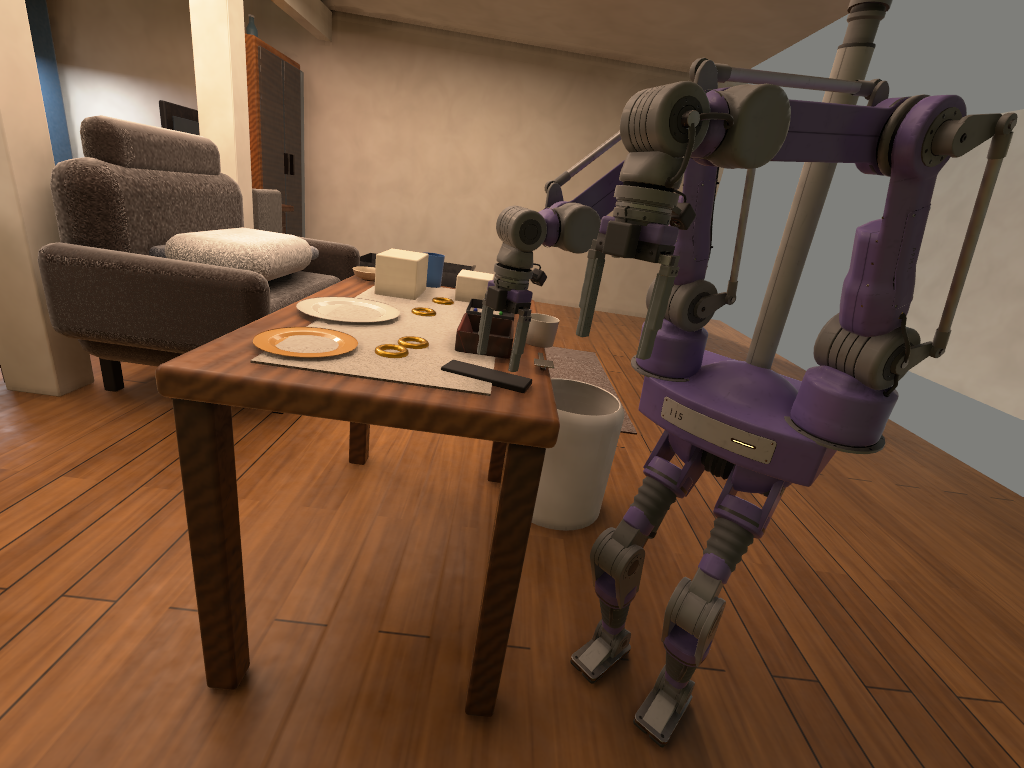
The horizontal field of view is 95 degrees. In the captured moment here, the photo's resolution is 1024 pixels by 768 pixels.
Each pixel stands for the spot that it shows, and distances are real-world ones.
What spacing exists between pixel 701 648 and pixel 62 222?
270.3cm

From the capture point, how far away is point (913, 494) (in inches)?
100.25

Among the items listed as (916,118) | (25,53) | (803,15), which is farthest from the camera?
(803,15)

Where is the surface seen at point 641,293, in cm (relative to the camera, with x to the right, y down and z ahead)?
(163.8, -114.5, 597.3)

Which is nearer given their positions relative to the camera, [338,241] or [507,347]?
[507,347]

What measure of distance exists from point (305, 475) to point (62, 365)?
1334mm

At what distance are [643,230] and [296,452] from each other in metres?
1.928

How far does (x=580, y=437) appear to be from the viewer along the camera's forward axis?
167.3 cm

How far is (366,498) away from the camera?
5.980ft

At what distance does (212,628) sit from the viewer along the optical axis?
1.020m

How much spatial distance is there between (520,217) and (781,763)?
4.529ft

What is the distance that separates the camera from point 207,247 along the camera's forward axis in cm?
216.2

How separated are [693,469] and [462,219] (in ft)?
16.891

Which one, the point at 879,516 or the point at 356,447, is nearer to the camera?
the point at 356,447

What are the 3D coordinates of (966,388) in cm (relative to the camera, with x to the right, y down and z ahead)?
(460.0, 4.6, 477.9)

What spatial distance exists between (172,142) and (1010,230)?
687.5 cm

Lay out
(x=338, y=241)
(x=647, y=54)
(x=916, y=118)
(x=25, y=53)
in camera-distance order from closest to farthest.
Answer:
(x=916, y=118)
(x=25, y=53)
(x=647, y=54)
(x=338, y=241)

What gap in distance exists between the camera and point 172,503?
5.378 feet

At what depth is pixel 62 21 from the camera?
4.975 meters

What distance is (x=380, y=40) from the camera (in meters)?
5.019

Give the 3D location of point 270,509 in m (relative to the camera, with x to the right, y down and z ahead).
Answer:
(-0.862, 0.448, 1.685)

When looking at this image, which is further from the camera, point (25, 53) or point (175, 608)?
point (25, 53)

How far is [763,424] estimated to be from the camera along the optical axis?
0.905 meters
